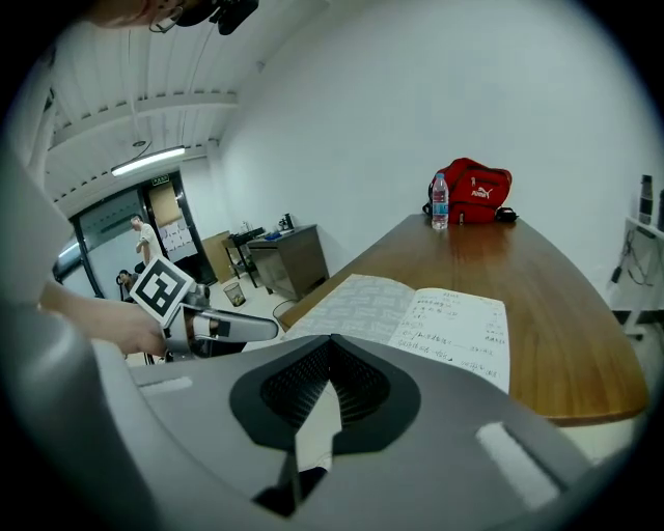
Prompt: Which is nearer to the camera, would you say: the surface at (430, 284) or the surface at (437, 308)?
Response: surface at (437, 308)

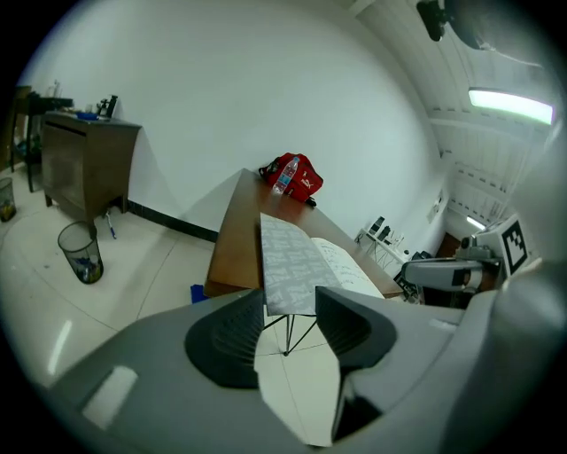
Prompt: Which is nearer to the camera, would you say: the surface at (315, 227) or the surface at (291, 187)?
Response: surface at (315, 227)

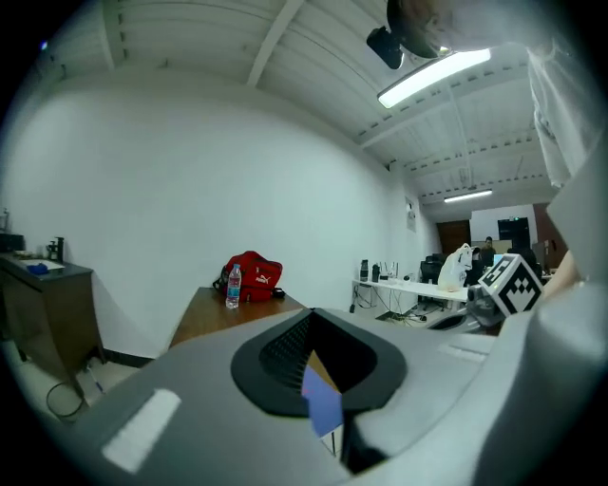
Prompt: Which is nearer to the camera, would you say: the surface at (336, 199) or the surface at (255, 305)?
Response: surface at (255, 305)

